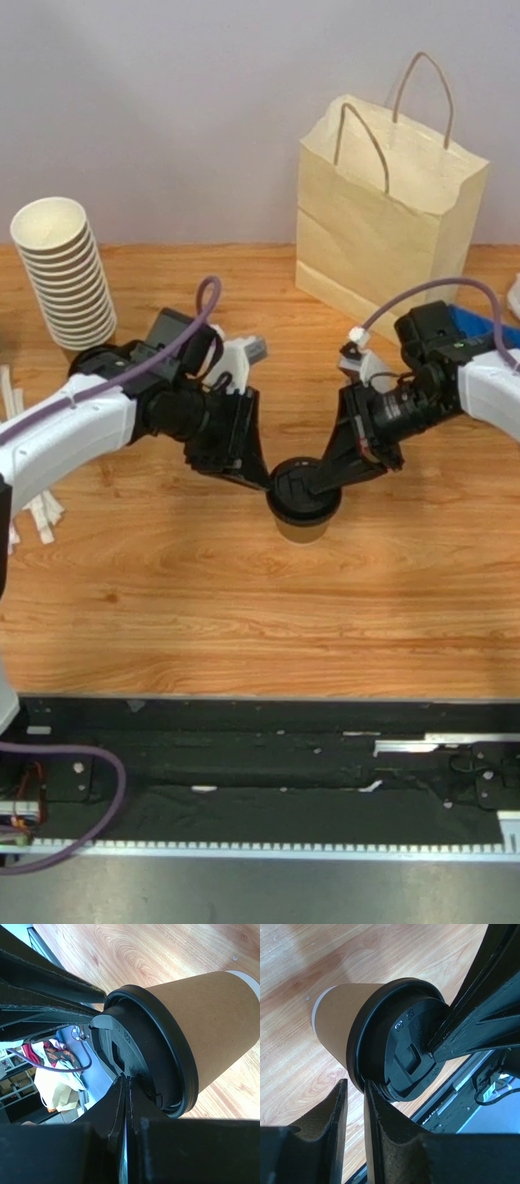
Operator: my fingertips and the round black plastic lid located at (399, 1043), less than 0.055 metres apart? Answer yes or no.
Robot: yes
